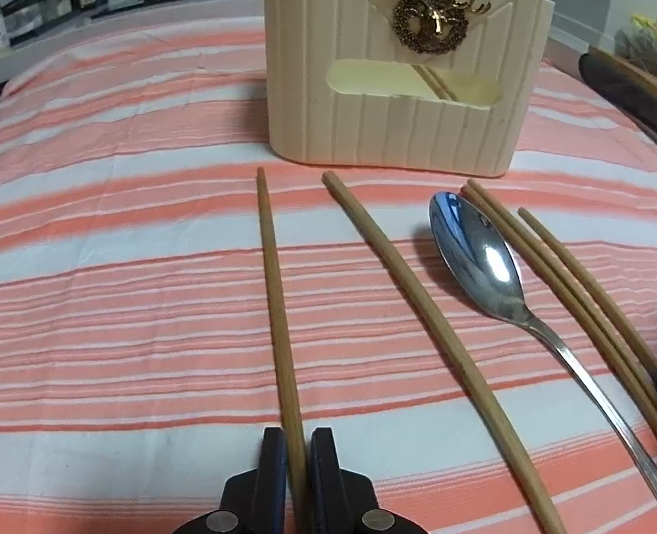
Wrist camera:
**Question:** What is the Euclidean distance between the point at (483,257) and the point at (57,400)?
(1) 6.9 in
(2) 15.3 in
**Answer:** (1)

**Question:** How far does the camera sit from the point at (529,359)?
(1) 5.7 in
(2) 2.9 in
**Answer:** (1)

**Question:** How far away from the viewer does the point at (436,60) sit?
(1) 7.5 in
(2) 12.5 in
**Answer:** (1)

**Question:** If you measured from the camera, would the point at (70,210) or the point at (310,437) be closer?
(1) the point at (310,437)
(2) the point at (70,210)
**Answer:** (1)

